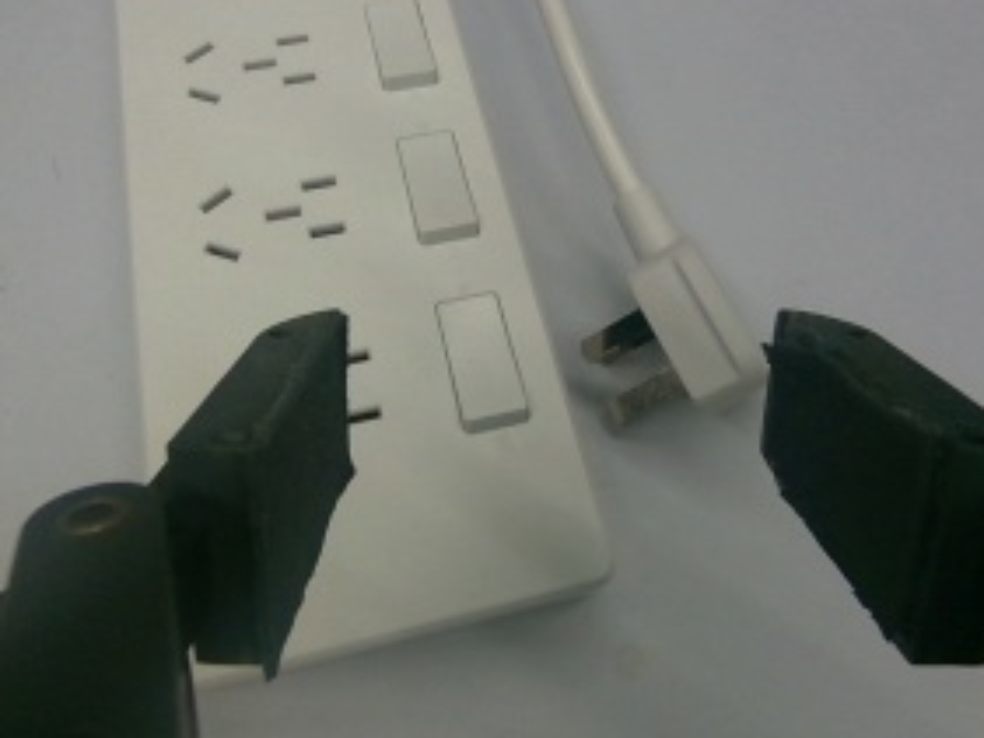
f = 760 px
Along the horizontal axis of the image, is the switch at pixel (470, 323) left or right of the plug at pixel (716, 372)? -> left
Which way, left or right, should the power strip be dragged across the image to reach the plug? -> right
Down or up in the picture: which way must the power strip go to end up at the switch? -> down
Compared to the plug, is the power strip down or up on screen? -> up
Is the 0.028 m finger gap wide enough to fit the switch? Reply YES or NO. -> YES
